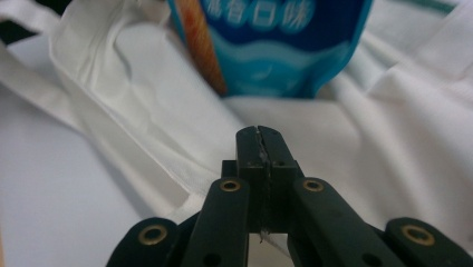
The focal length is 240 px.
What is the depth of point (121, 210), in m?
0.172
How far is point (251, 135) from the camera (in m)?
0.103
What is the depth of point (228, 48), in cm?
14.2
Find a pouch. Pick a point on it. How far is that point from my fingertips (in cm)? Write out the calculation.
Where the fingertips would meet: pixel (255, 147), depth ≈ 11.2 cm
Pouch: pixel (279, 38), depth ≈ 12.3 cm
Ahead = object depth - fingertip depth = 12.3 - 11.2 = 1.1 cm
Right of the fingertips ≈ 1.3 cm
Down from the fingertips ≈ -5.5 cm
Total distance = √(ahead² + right² + down²) = √(1.1² + 1.3² + (-5.5)²) = 5.8 cm
